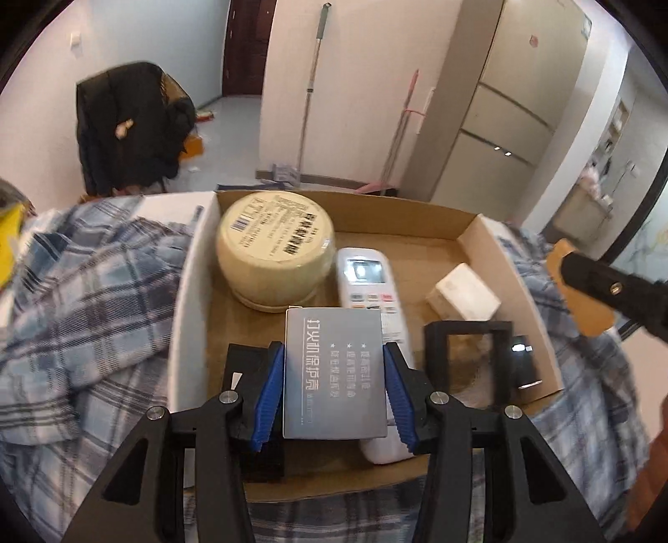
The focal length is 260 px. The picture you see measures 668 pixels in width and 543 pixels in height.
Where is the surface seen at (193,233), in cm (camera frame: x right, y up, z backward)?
(-11.4, 3.9, -18.3)

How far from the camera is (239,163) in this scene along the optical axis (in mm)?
1642

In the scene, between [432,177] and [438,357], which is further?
[432,177]

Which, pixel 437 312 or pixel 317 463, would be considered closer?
pixel 317 463

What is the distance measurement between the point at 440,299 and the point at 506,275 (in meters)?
0.073

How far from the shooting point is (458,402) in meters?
0.071

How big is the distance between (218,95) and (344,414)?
4.346 meters

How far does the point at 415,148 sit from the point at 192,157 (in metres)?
1.641

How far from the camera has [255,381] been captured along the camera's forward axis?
8.4 cm

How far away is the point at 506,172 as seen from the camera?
981 mm

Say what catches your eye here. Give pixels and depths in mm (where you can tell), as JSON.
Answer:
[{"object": "open cardboard box", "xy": [400, 213], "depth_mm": 206}, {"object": "cream round tub", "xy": [275, 255], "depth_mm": 129}, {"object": "grey flat box", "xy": [334, 376], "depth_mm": 105}, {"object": "small white block", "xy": [464, 296], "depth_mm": 174}, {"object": "white remote", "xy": [368, 284], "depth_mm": 169}, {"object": "black block", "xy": [242, 371]}]

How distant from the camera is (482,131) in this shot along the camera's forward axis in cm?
83.8

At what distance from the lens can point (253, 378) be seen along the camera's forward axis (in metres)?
0.086

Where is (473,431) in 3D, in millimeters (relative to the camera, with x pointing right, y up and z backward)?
(43, -46, -60)

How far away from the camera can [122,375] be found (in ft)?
0.370

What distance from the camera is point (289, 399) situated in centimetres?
9.8

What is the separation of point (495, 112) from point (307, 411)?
4.052ft

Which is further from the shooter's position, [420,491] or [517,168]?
[517,168]
